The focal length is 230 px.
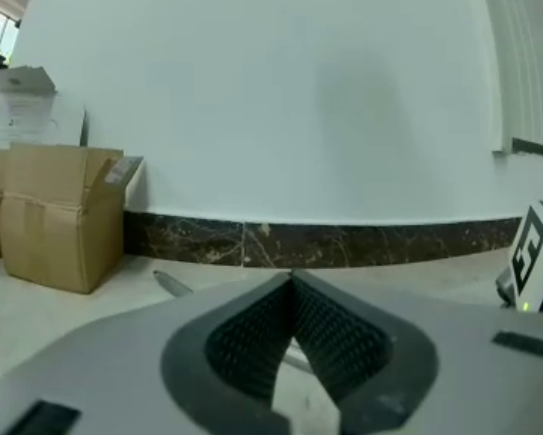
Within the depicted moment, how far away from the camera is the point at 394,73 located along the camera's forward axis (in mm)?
382

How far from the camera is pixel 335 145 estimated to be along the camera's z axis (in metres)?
0.422

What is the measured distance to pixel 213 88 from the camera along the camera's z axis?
38.6 cm

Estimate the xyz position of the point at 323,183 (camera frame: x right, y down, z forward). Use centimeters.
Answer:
(10.3, -6.5, 44.1)

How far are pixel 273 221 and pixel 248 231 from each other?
0.174 feet

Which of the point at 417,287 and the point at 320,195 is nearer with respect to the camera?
the point at 417,287

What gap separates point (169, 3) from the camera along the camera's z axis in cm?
32.8

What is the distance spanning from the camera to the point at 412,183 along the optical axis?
1.470 feet

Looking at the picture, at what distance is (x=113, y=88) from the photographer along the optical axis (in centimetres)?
37.5

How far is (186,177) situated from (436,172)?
550 mm

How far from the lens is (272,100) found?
1.298 ft

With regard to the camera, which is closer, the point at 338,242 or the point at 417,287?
the point at 417,287

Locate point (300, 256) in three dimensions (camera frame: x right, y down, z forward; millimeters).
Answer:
(58, 78, 462)

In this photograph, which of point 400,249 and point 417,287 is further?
point 400,249

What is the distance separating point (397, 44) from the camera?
36.3 centimetres

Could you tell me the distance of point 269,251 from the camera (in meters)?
0.455

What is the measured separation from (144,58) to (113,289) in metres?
0.431

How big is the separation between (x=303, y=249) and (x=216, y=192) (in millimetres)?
205

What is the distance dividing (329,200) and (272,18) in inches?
15.62

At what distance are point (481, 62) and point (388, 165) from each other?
440 millimetres

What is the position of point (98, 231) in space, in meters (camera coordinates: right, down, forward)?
(-0.267, 0.034, 0.321)
